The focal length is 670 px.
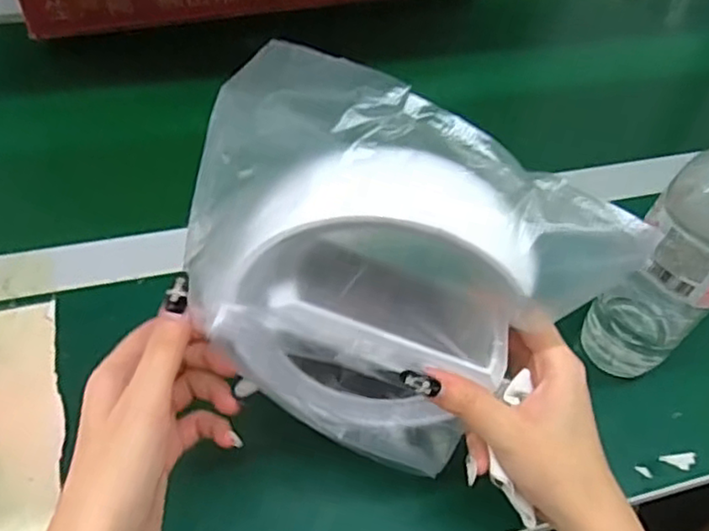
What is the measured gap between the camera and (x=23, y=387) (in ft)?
1.49

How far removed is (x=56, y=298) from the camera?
0.49 metres

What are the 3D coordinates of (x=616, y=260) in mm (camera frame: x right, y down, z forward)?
(122, -2, 307)

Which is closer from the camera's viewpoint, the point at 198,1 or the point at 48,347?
the point at 48,347

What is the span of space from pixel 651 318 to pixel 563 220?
0.23 metres

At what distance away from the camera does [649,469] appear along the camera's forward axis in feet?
1.44

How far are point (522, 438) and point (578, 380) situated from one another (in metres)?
0.04

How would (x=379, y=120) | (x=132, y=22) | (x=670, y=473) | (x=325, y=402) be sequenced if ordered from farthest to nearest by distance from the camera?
(x=132, y=22), (x=670, y=473), (x=325, y=402), (x=379, y=120)

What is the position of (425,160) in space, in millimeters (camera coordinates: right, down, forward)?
(31, -46, 293)

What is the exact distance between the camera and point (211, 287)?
0.32 m

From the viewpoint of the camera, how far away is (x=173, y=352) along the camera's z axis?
0.32m

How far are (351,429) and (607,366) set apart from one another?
232mm

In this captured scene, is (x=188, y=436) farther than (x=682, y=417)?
No

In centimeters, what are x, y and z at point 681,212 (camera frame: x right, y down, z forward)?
(20.9, -3.4, 42.0)

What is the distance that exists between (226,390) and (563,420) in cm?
18.0

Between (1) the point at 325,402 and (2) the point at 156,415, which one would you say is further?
(1) the point at 325,402

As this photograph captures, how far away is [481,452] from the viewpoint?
1.152 feet

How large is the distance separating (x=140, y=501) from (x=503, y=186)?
21.5 cm

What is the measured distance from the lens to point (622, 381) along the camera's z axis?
1.610 ft

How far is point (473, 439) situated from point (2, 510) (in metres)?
0.28

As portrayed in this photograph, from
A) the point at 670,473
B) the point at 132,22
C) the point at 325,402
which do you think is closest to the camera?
the point at 325,402

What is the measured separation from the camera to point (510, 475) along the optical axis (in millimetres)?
344

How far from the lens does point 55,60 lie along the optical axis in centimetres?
70.3
